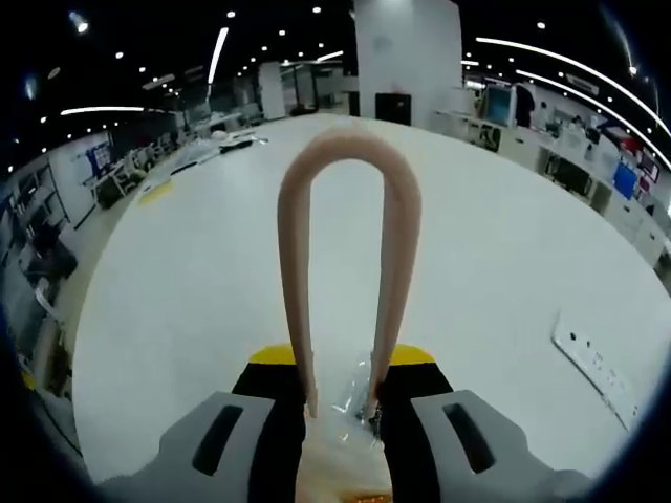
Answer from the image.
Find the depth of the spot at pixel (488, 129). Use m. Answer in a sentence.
The spot at pixel (488, 129) appears at a camera distance of 3.025 m.
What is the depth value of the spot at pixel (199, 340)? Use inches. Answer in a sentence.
In this image, the depth of the spot at pixel (199, 340) is roughly 6.6 in.
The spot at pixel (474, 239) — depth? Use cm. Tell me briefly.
The depth of the spot at pixel (474, 239) is 25.6 cm.
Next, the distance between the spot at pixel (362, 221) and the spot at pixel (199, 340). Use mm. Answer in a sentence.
The estimated distance from the spot at pixel (199, 340) to the spot at pixel (362, 221) is 243 mm.
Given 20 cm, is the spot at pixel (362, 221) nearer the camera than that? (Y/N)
N
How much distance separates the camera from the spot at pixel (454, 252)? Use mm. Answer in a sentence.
The distance from the camera to the spot at pixel (454, 252) is 241 mm.
